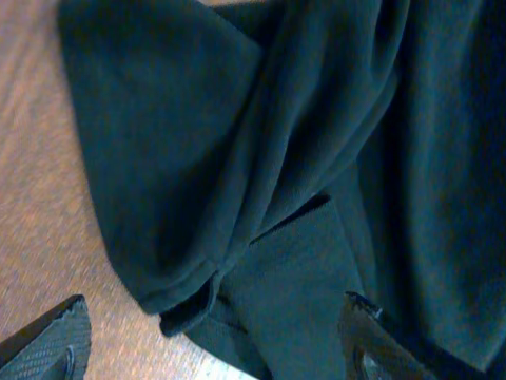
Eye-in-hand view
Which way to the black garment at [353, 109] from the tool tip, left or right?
Right, as far as I can tell.

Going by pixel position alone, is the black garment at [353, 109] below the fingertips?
No.

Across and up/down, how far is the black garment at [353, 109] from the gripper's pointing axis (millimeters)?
Go 58 millimeters right and 40 millimeters up.

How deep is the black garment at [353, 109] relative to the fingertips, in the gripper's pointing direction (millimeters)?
74 millimeters from the fingertips.

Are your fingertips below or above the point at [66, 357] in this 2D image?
The fingertips appear above the point at [66, 357] in the 2D image.

